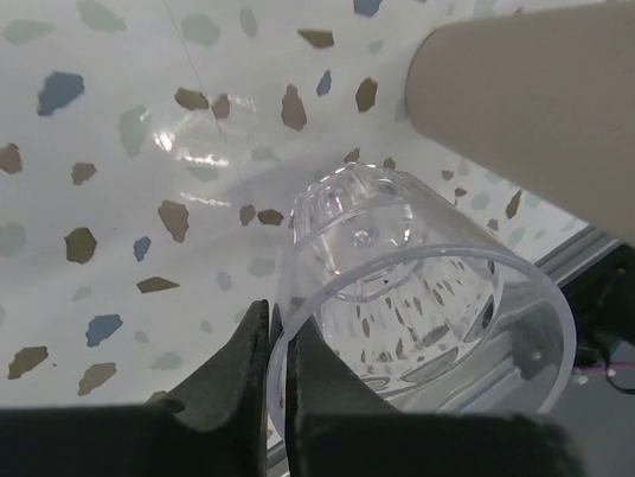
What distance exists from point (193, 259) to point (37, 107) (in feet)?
0.29

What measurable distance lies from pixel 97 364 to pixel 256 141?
0.13 m

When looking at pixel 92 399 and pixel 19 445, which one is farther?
pixel 92 399

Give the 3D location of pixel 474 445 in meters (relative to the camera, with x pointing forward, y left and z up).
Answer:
(0.032, -0.011, -0.014)

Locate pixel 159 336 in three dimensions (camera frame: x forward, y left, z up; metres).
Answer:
(0.222, 0.076, -0.047)

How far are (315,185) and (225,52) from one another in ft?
0.25

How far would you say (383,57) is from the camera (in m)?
0.22

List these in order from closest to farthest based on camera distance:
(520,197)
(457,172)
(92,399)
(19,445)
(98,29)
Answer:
(19,445), (98,29), (92,399), (457,172), (520,197)

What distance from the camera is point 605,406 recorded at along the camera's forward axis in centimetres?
50.7

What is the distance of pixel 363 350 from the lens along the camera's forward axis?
177mm

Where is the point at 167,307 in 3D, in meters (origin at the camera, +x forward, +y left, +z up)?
(0.218, 0.071, -0.033)

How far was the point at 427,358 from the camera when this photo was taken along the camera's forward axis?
0.18 m

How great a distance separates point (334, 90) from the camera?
0.21 meters

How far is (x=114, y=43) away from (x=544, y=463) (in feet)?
0.60

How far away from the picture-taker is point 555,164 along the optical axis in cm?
15.8

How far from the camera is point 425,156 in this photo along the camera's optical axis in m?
0.26

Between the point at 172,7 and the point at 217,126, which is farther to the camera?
the point at 217,126

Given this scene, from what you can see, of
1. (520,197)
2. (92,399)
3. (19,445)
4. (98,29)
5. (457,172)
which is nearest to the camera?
(19,445)

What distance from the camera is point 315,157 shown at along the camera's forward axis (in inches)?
8.82

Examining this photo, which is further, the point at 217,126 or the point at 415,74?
the point at 415,74

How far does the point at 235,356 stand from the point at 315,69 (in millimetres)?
149

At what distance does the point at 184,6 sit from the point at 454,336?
16.2 cm

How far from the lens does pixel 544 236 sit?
1.125ft
